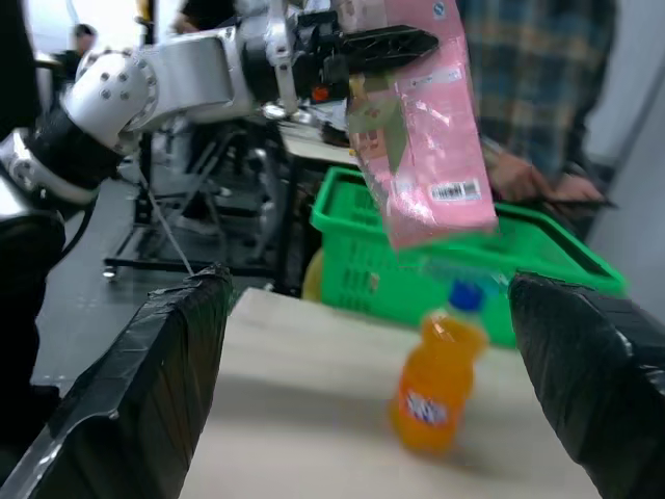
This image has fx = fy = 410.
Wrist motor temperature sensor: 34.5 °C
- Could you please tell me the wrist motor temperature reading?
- 34.5 °C
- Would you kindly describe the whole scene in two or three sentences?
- Two black-wrapped gripper jaws frame a pale tabletop with a blue-capped bottle of orange drink on it. Behind it, a white and black robot arm holds a pink package near a green plastic crate. A person in a plaid shirt stands behind the crate, and other people and equipment are blurred in the background.
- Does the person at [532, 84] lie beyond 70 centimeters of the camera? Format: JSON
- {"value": true}
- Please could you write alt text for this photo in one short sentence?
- A robot arm holds up a pink package near a green crate, with an orange bottle on the table.
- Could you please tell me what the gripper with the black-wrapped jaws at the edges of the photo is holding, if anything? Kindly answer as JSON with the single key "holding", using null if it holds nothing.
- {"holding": null}
